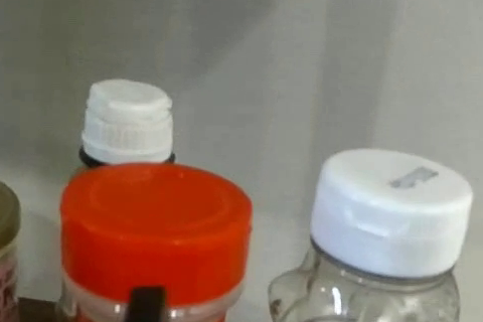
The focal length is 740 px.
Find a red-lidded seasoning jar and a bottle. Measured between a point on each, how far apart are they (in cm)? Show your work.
Red-lidded seasoning jar: at (155, 218), depth ≈ 19.1 cm
Bottle: at (365, 301), depth ≈ 19.0 cm
Offset in the image plane ≈ 5.8 cm
Depth offset = 19.1 − 19.0 = 0.1 cm
Straight-line distance = √(offset in the image plane² + depth offset²) = √(5.8² + 0.1²) = 5.8 cm
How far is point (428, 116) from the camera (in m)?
0.44
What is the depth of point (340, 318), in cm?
19.4
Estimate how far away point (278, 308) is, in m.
0.21
